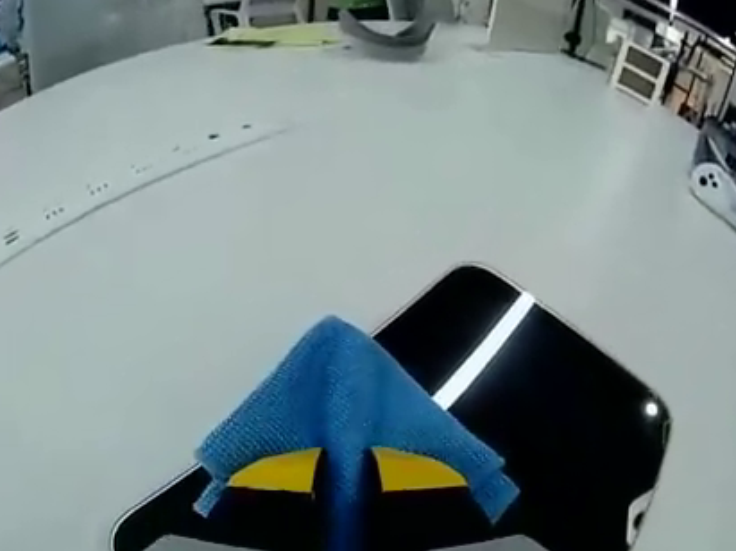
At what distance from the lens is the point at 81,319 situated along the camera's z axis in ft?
0.517

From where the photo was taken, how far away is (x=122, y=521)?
0.093 meters

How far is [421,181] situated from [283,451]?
0.223 metres

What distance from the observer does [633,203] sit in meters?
0.320

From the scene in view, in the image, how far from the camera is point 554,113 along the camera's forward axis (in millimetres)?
488

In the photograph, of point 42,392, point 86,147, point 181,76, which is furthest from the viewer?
point 181,76

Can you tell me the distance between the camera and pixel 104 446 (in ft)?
0.382

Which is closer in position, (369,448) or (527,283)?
(369,448)

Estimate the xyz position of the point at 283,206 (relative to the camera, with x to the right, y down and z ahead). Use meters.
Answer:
(-0.054, -0.045, 0.239)

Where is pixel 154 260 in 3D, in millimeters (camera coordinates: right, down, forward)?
(-122, -9, 193)

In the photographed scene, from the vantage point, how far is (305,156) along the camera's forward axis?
28.9 centimetres

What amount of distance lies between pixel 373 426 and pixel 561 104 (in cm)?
64.1

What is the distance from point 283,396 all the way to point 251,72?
0.499 m

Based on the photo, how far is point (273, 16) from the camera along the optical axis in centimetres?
206.0

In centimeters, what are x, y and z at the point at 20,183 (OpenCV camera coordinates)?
(-33.5, -9.4, 24.4)

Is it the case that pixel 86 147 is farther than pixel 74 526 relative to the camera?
Yes

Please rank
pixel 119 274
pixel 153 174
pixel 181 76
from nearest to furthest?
pixel 119 274 < pixel 153 174 < pixel 181 76

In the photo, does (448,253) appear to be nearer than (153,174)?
Yes

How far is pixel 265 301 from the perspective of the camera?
0.598 feet

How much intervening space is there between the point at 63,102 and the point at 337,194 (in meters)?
0.529

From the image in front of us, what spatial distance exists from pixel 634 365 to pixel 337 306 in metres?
0.176

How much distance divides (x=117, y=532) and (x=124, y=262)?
0.153 metres

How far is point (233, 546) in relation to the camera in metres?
0.058
